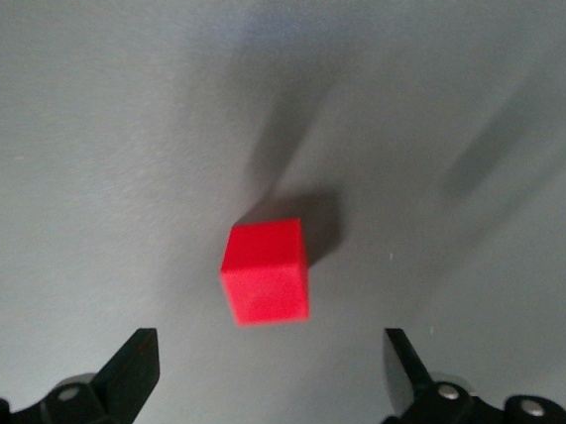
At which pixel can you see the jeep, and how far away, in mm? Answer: I can't find the jeep in this picture.
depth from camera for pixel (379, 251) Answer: 202 millimeters
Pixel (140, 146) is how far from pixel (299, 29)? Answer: 87 millimeters
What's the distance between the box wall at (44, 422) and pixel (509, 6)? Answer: I can't see the box wall here.
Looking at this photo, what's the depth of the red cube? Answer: 162 millimeters
